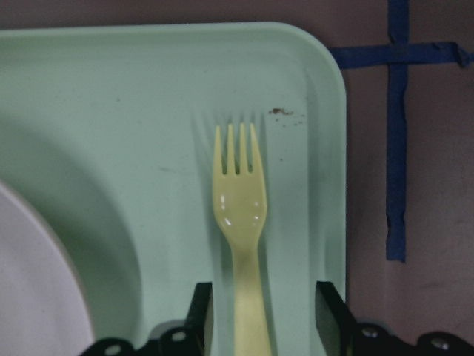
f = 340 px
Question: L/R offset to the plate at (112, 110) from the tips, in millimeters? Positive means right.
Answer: -71

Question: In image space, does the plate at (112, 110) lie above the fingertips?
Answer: yes

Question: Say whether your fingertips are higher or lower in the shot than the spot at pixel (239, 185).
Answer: lower

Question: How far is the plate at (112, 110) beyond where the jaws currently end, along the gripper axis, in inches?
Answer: 0.3

